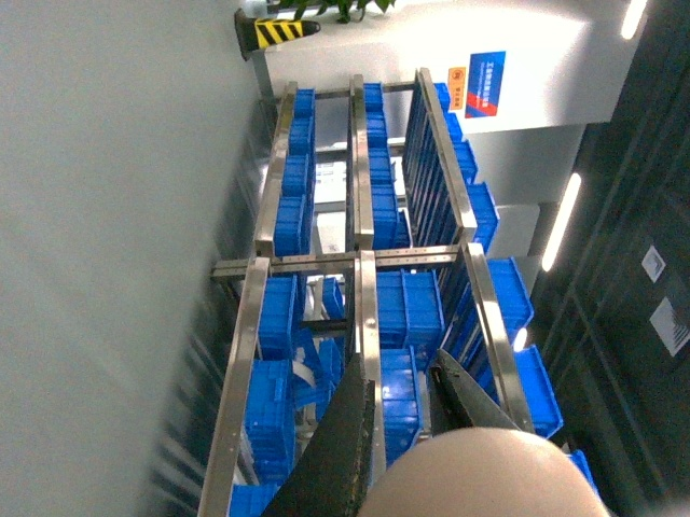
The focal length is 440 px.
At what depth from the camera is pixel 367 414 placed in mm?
86

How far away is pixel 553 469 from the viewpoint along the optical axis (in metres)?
0.069

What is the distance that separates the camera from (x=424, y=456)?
7.7 cm

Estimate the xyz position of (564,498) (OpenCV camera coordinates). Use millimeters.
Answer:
(31, 34, 64)

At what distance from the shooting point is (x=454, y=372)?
99 mm

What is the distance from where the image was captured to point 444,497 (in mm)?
69

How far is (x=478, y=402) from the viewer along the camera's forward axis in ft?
0.283

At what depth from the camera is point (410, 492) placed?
0.072 meters

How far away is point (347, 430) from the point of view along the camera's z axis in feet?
0.270

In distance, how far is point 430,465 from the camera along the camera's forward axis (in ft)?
0.244
